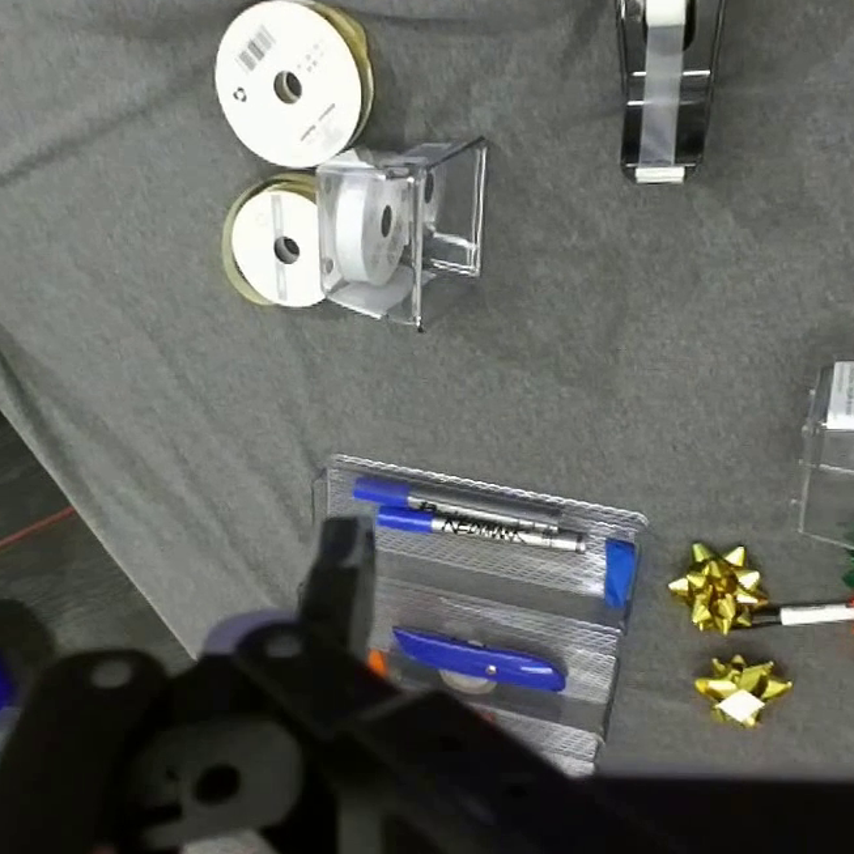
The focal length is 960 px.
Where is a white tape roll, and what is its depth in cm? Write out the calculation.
Position in the image: (276, 228)
Edges: (272, 186), (279, 303)
Size in the image = sqrt((279 - 272)^2 + (303 - 186)^2) = 117 px
True size: about 8.3 cm
Distance from the camera = focal length * true size / size in the image = 960 * 8.3 / 117 = 68.1 cm
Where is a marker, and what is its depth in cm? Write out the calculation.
Position in the image: (398, 518)
Edges: (376, 515), (585, 543)
Size in the image = sqrt((585 - 376)^2 + (543 - 515)^2) = 211 px
True size: about 16.5 cm
Distance from the camera = focal length * true size / size in the image = 960 * 16.5 / 211 = 75.1 cm
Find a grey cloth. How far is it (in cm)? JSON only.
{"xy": [25, 152], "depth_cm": 72.1}
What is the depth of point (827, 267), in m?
0.596
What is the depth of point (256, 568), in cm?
86.0
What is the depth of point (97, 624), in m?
2.165
